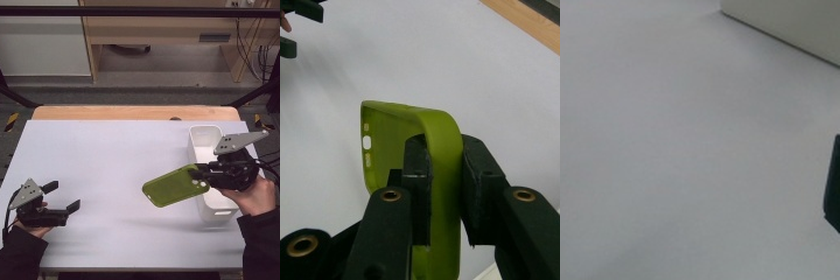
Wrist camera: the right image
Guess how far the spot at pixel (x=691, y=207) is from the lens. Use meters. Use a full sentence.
Looking through the camera, the spot at pixel (x=691, y=207) is about 0.212 m away.
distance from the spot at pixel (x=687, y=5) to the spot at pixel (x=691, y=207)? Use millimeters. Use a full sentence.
Measured point to point, the spot at pixel (x=687, y=5) and the spot at pixel (x=691, y=207) are 338 mm apart.
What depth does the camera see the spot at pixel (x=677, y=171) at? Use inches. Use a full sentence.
Looking through the camera, the spot at pixel (x=677, y=171) is about 9.1 in away.
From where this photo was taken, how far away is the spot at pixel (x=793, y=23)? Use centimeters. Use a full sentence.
In this image, the depth of the spot at pixel (x=793, y=23) is roughly 41.7 cm.
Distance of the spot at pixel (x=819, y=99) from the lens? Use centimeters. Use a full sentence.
Relative to the camera, the spot at pixel (x=819, y=99) sits at a depth of 34.9 cm.
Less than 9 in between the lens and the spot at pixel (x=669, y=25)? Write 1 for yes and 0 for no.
0
